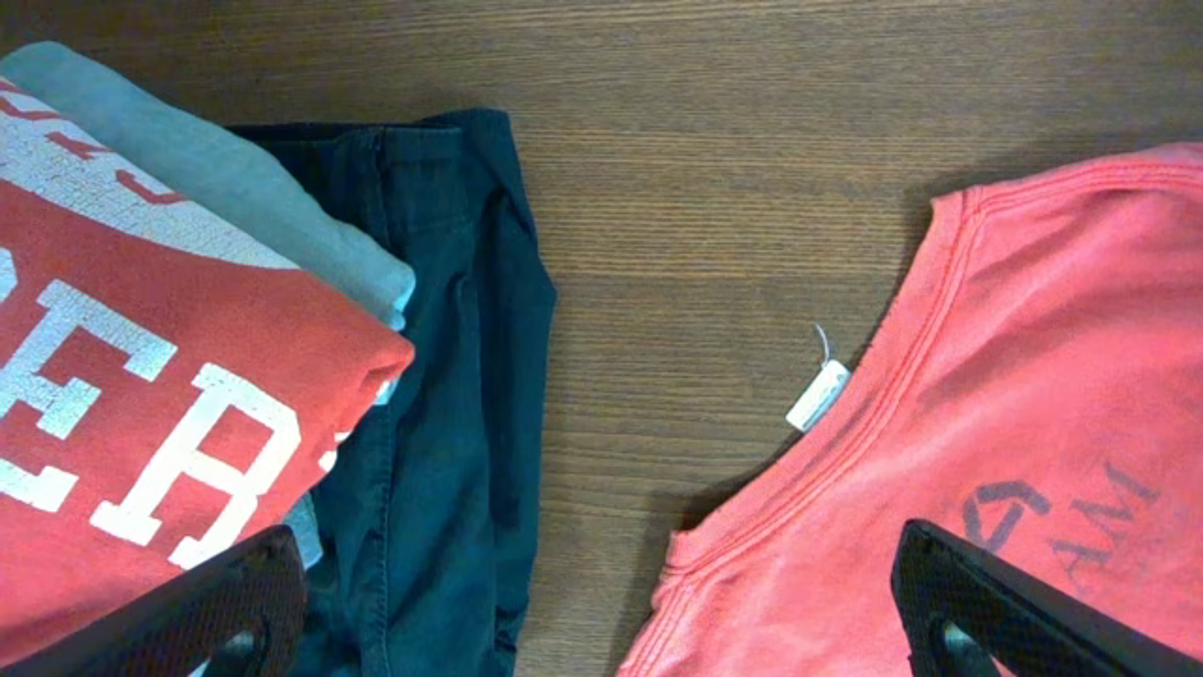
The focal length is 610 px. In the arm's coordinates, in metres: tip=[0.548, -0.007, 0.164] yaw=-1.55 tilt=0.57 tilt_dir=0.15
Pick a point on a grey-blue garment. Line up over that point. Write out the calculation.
Grey-blue garment: pixel (284, 209)
Spot straight below the gripper: (632, 462)
Error right in the picture ≈ -0.119 m
Error up in the picture ≈ 0.090 m
Picture right, in the arm's axes = (cos(yaw), sin(yaw)) = (cos(-1.55), sin(-1.55)) = (0.021, -1.000)
Picture up, in the arm's axes = (-sin(yaw), cos(yaw)) = (1.000, 0.021)
Move = error right × picture right + error up × picture up = -0.119 × (0.021, -1.000) + 0.090 × (1.000, 0.021) = (0.088, 0.121) m
Target = tip + move = (0.548, -0.007) + (0.088, 0.121) = (0.636, 0.114) m
Length of the move = √(0.088² + 0.121²) = 0.150 m
Lined up before moving (within 0.02 m)? 0.150 ≥ 0.02, so no
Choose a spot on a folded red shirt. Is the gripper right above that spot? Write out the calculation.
Folded red shirt: pixel (132, 433)
Spot straight below the gripper: (632, 462)
Error right in the picture ≈ -0.132 m
Error up in the picture ≈ 0.015 m
Picture right, in the arm's axes = (cos(yaw), sin(yaw)) = (cos(-1.55), sin(-1.55)) = (0.021, -1.000)
Picture up, in the arm's axes = (-sin(yaw), cos(yaw)) = (1.000, 0.021)
Move = error right × picture right + error up × picture up = -0.132 × (0.021, -1.000) + 0.015 × (1.000, 0.021) = (0.012, 0.132) m
Target = tip + move = (0.548, -0.007) + (0.012, 0.132) = (0.560, 0.125) m
Length of the move = √(0.012² + 0.132²) = 0.133 m
Lined up (within 0.02 m)? 0.133 ≥ 0.02, so no
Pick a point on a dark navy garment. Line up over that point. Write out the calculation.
Dark navy garment: pixel (453, 283)
Spot straight below the gripper: (632, 462)
Error right in the picture ≈ -0.072 m
Error up in the picture ≈ 0.073 m
Picture right, in the arm's axes = (cos(yaw), sin(yaw)) = (cos(-1.55), sin(-1.55)) = (0.021, -1.000)
Picture up, in the arm's axes = (-sin(yaw), cos(yaw)) = (1.000, 0.021)
Move = error right × picture right + error up × picture up = -0.072 × (0.021, -1.000) + 0.073 × (1.000, 0.021) = (0.071, 0.074) m
Target = tip + move = (0.548, -0.007) + (0.071, 0.074) = (0.619, 0.067) m
Length of the move = √(0.071² + 0.074²) = 0.103 m
Lined up before moving (within 0.02 m)? 0.103 ≥ 0.02, so no
